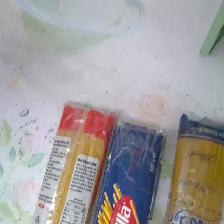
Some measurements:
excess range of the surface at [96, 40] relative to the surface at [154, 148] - 11 centimeters
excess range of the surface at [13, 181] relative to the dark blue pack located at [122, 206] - 6 centimeters
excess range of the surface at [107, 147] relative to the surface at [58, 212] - 4 centimeters
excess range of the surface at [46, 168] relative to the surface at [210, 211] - 6 centimeters
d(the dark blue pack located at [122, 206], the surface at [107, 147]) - 8 centimeters
